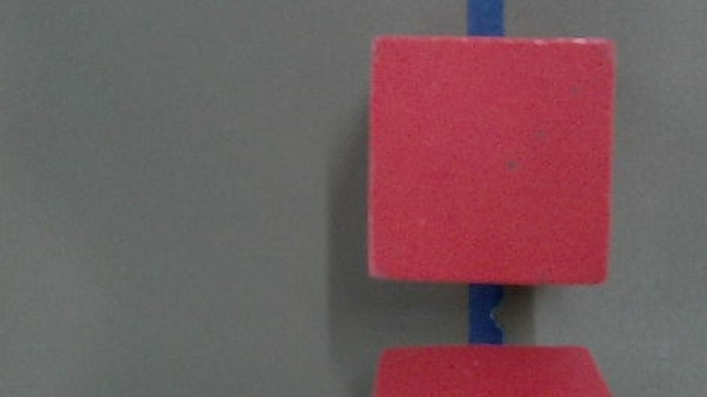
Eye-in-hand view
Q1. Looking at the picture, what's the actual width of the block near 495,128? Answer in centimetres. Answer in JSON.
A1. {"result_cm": 4.9}

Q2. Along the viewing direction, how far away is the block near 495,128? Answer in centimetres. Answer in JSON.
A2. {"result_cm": 14.4}

